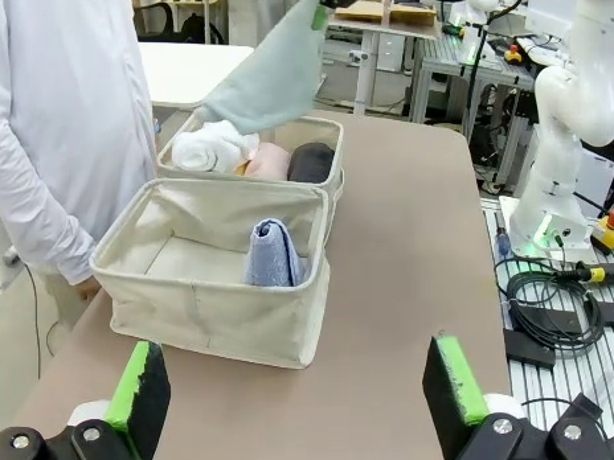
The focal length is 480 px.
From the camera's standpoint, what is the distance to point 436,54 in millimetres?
2290

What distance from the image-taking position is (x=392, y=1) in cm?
231.7

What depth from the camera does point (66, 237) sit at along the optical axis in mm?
706

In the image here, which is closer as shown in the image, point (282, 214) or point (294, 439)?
point (294, 439)

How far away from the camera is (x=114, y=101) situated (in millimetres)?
758

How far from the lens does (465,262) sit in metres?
0.776

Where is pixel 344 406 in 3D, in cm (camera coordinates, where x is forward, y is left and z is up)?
(55.0, -4.7, -21.2)

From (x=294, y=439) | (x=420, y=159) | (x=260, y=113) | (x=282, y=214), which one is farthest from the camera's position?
(x=420, y=159)

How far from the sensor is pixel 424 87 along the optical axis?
2403 mm

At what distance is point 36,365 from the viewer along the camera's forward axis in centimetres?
149.5

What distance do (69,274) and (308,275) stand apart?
438 millimetres

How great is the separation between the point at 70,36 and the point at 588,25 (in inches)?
35.01

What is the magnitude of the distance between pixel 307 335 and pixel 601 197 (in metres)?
2.186

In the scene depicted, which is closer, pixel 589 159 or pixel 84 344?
pixel 84 344

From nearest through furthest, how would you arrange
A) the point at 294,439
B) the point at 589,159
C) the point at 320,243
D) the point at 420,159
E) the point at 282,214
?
1. the point at 294,439
2. the point at 320,243
3. the point at 282,214
4. the point at 420,159
5. the point at 589,159

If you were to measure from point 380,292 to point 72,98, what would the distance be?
56.6 centimetres

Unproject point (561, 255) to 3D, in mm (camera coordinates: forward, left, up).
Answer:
(991, -582, -60)

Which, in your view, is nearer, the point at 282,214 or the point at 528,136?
the point at 282,214

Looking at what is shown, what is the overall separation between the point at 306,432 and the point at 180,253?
355 mm

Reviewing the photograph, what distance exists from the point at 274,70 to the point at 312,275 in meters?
0.280

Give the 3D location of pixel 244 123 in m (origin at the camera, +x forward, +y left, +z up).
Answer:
(0.649, 0.086, 0.147)

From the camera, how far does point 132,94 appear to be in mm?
807

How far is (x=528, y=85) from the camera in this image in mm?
2111
